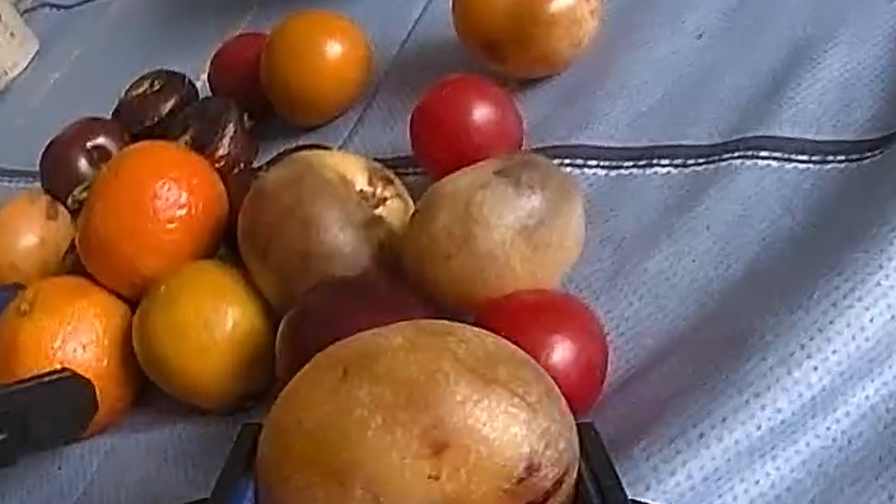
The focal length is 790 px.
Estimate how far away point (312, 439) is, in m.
0.101
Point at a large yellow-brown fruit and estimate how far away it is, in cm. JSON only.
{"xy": [420, 455], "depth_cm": 9.8}
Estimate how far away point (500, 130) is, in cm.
20.4
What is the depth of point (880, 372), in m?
0.132
